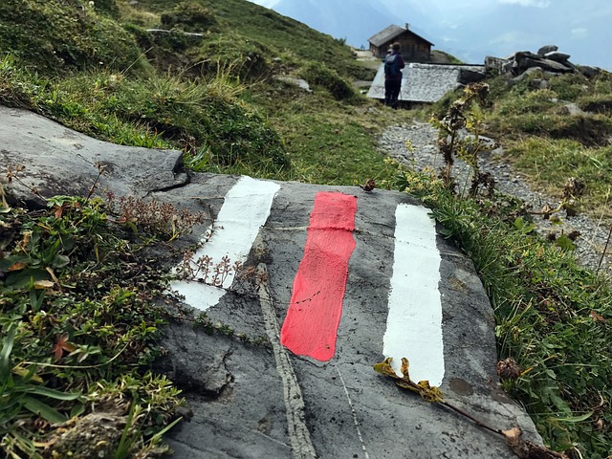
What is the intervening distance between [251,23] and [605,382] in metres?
22.1

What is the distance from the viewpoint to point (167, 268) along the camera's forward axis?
8.23 feet

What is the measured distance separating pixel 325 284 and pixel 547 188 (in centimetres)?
606

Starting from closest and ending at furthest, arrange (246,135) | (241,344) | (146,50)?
(241,344), (246,135), (146,50)

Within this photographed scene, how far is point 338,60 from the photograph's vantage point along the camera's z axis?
2414cm

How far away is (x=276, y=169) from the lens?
214 inches

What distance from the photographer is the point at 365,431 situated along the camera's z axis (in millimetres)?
2043

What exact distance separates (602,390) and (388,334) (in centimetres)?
149

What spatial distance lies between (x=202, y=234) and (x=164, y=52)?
8519mm

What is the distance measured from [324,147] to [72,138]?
186 inches

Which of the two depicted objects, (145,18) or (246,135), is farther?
(145,18)

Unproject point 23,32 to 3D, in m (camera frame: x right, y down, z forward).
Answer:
(-3.39, -2.37, 5.73)

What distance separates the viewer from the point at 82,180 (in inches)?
113

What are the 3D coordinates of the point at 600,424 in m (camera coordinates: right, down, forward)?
(1.60, 1.06, 2.60)

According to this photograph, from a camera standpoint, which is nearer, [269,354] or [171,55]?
[269,354]

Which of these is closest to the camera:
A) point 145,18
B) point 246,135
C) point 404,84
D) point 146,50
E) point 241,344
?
point 241,344

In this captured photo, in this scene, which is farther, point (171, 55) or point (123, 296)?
point (171, 55)

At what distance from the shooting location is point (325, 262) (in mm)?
2883

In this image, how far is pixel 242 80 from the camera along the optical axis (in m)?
10.9

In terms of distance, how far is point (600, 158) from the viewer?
7.96m

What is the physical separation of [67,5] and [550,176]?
7.95 m

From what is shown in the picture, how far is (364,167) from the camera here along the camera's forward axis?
6.90 meters

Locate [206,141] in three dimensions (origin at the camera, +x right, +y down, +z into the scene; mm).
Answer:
(-1076, -952, 5148)
